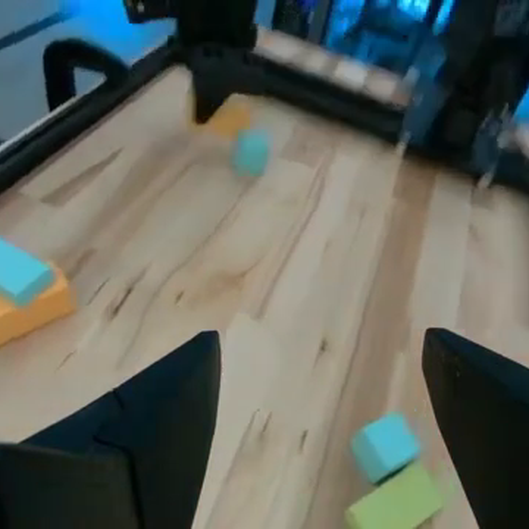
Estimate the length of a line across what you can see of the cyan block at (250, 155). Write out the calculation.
Real span ~ 4.4 cm
Edge pixels: (250, 130), (250, 174)
Span in the image = 174 - 130 = 44 px
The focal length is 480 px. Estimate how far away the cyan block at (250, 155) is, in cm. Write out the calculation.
Depth = focal length * real span / span in the image = 480 * 4.4 / 44 = 48.0 cm
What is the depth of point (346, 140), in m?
0.575
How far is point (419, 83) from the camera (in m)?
0.590
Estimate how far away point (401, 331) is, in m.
0.397
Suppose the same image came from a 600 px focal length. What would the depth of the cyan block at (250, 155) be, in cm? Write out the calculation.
Depth = focal length * real span / span in the image = 600 * 4.4 / 44 = 60.0 cm
